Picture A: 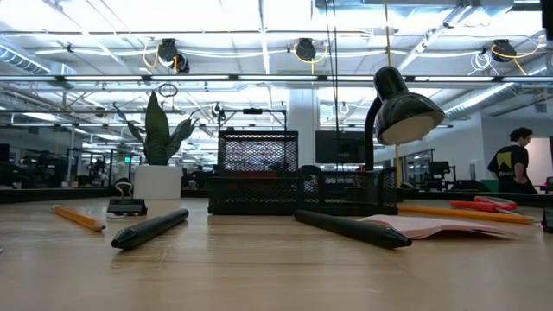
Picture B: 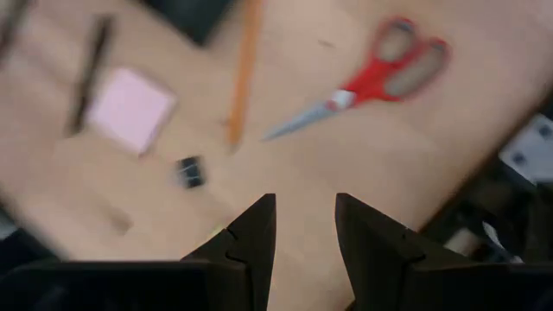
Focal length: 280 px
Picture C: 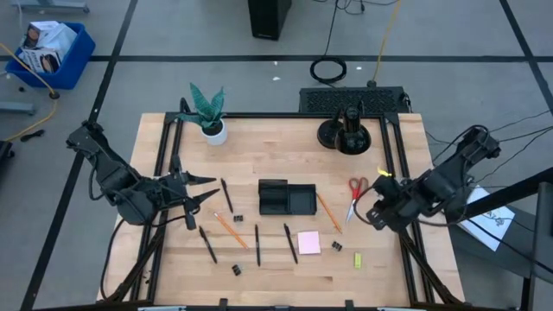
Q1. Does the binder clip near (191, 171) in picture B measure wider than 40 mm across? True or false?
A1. False.

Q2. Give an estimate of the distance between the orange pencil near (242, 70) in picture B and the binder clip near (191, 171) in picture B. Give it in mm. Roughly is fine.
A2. 124

